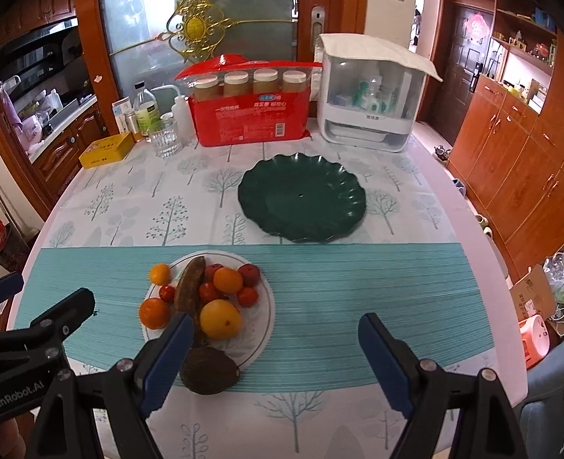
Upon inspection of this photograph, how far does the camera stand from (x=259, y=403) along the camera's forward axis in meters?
0.24

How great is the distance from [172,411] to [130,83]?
35.28 inches

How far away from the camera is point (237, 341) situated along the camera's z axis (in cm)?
29.0

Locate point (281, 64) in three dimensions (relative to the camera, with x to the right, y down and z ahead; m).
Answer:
(0.000, -0.376, 0.452)

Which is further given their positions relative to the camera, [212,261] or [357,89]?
[357,89]

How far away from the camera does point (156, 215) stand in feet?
1.42

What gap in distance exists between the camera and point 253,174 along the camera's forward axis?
0.47 metres

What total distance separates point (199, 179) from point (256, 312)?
32.5 cm

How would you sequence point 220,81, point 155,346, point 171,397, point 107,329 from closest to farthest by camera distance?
point 155,346 < point 171,397 < point 107,329 < point 220,81

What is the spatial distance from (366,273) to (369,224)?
0.11m

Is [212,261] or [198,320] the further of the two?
[212,261]

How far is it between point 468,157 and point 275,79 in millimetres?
2044

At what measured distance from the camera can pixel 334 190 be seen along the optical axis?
468mm

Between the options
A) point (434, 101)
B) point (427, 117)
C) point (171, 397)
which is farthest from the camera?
point (427, 117)

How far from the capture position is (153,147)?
0.56m

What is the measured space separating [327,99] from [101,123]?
6.269 feet

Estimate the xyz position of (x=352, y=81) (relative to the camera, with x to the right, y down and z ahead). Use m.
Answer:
(0.168, -0.357, 0.477)

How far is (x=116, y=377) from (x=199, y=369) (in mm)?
189

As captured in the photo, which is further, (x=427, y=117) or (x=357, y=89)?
(x=427, y=117)

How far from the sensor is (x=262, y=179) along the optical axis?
0.48 meters

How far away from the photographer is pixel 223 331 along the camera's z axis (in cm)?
26.3

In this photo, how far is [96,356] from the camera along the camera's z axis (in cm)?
24.8

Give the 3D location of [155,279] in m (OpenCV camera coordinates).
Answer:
(-0.192, 0.073, 0.321)
